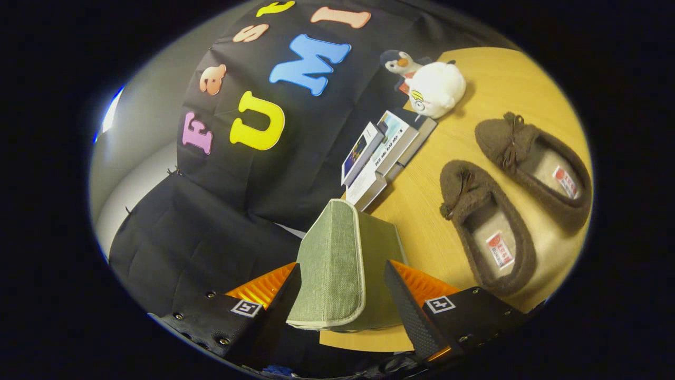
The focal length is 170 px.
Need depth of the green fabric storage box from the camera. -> 21.2 cm.
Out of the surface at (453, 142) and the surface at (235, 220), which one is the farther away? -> The surface at (235, 220).
